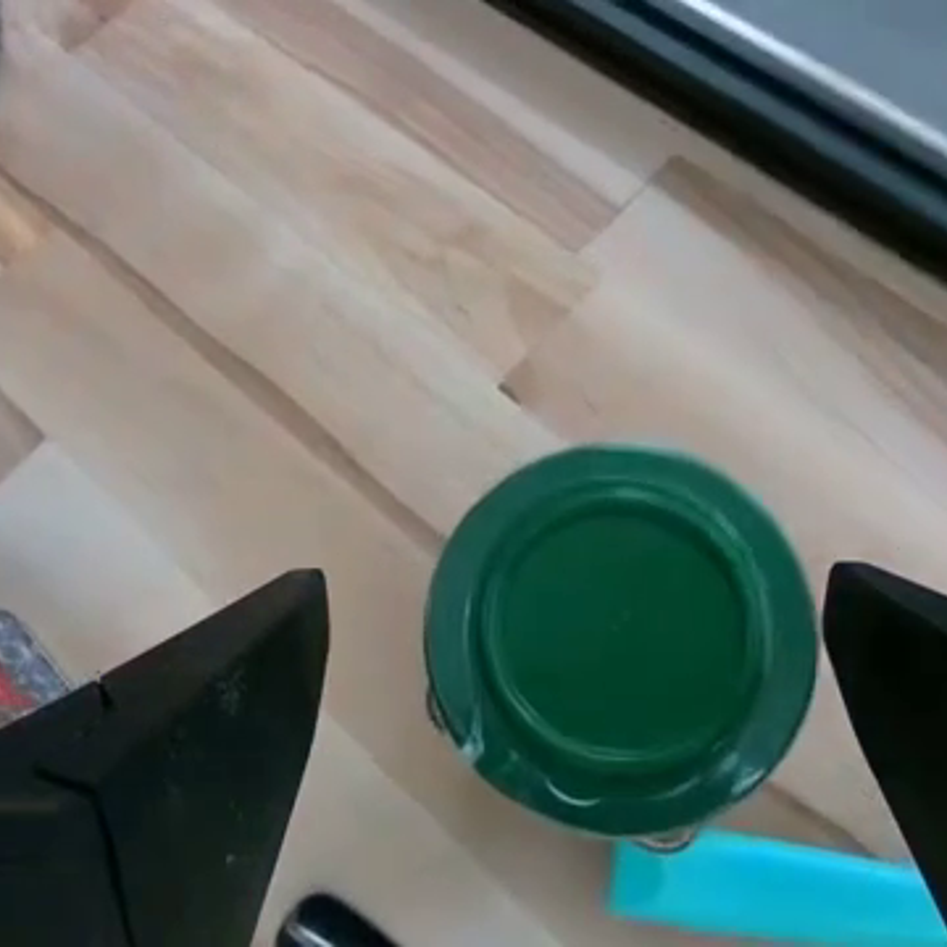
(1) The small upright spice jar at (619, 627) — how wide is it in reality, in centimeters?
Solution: Looks like 4.4 cm.
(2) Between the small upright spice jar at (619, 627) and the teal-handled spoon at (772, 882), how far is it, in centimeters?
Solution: 10.7 cm
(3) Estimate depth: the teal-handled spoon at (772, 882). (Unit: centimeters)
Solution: It's 17.1 cm away.
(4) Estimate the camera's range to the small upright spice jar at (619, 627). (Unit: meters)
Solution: Somewhere near 0.096 m.
